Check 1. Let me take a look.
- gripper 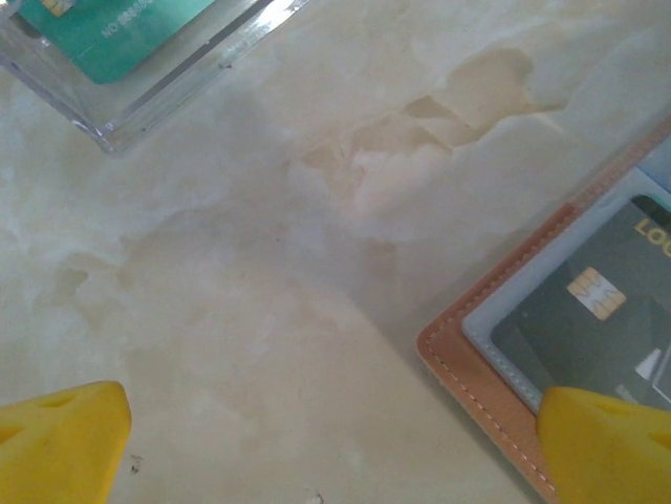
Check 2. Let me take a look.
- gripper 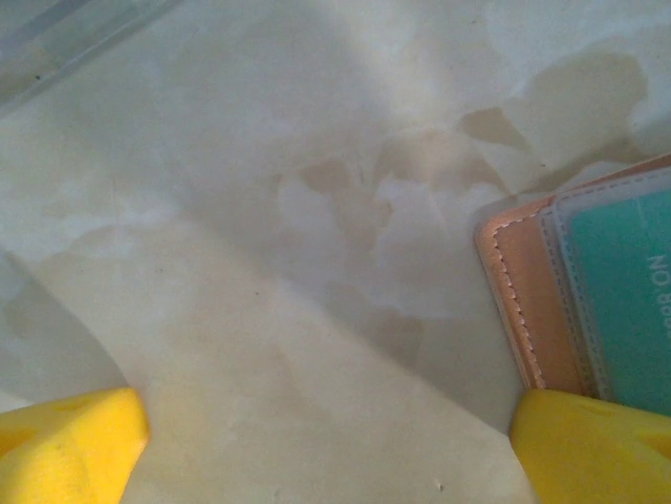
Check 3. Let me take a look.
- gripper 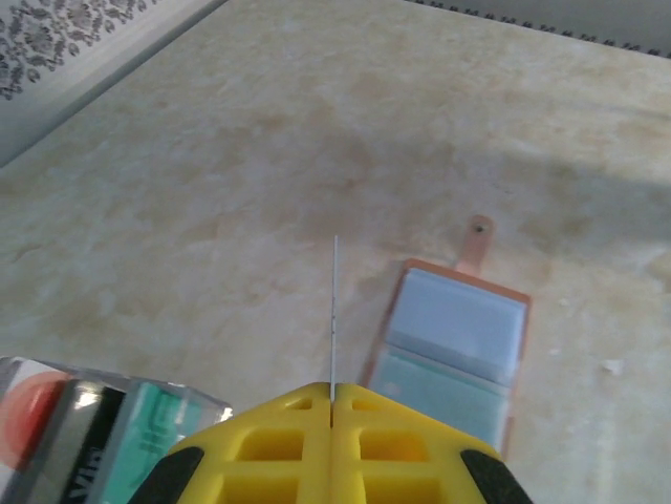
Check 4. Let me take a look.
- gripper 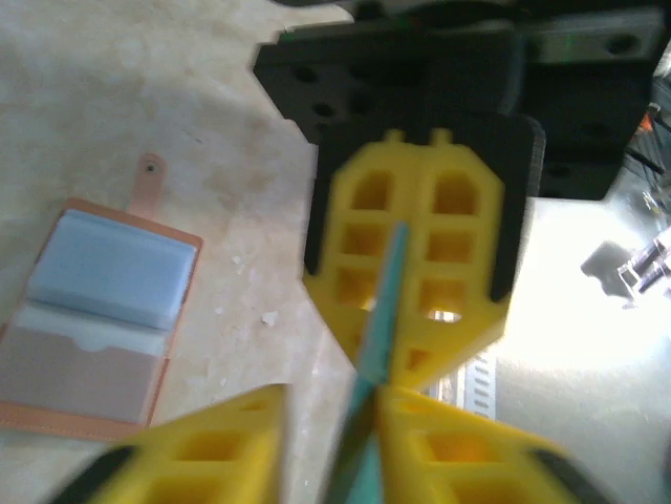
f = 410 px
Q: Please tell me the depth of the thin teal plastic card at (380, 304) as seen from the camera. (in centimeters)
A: 9.1
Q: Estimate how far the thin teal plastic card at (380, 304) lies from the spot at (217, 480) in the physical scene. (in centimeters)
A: 4.7
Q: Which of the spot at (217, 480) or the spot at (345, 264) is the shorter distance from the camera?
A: spot at (217, 480)
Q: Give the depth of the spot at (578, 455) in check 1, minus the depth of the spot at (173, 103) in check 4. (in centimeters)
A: -30.6
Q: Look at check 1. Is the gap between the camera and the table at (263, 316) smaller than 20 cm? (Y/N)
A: Y
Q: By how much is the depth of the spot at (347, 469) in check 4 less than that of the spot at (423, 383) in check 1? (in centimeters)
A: 2.7
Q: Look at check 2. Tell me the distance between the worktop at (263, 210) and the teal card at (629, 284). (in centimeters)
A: 7.7
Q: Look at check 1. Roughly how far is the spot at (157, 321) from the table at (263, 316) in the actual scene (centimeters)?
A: 3.7
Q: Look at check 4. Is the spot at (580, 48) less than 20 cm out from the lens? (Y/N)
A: Y
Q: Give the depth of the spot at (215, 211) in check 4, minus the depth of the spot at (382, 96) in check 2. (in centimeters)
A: 27.2
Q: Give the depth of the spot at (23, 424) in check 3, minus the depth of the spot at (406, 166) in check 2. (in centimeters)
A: 13.6
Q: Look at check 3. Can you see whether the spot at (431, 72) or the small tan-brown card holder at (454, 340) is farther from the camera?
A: spot at (431, 72)
